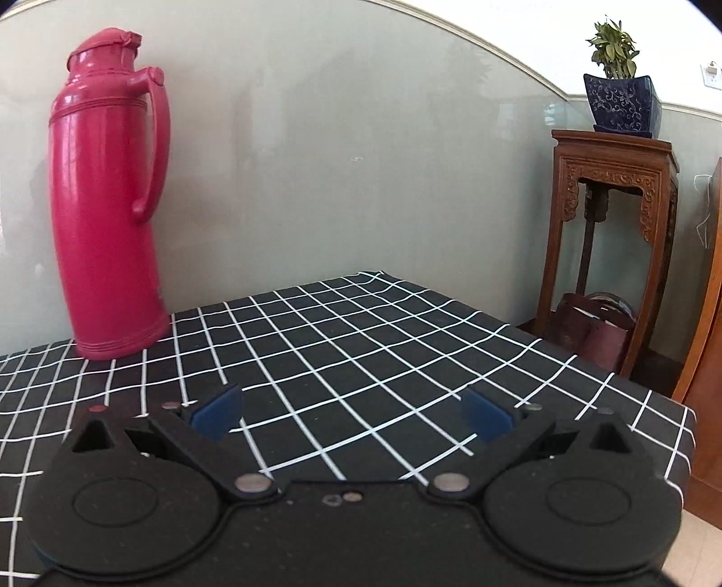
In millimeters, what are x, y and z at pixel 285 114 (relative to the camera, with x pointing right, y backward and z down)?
(-100, -437, -284)

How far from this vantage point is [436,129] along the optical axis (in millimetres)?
586

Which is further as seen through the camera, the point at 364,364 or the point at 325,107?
the point at 325,107

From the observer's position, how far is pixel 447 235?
0.68 metres

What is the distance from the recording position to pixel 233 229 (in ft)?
1.47

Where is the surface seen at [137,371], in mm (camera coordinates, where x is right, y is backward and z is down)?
(-210, -275, 65)

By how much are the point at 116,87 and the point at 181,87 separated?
0.14m

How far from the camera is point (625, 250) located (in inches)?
31.81

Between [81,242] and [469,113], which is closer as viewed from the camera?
[81,242]

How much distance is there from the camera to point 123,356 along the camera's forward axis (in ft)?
0.98

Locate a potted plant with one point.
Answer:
(621,81)

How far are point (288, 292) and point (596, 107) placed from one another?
82.7 centimetres

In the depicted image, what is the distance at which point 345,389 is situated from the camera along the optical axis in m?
0.26

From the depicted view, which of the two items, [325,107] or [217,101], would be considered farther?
[325,107]

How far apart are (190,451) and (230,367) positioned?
24.3 centimetres

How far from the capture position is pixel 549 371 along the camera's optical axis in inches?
10.30

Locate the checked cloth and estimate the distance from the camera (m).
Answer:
(361,343), 0.334 m

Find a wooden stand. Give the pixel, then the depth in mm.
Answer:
(612, 173), 527 mm

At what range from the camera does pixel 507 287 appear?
85.7 cm

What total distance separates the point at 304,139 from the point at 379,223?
197mm
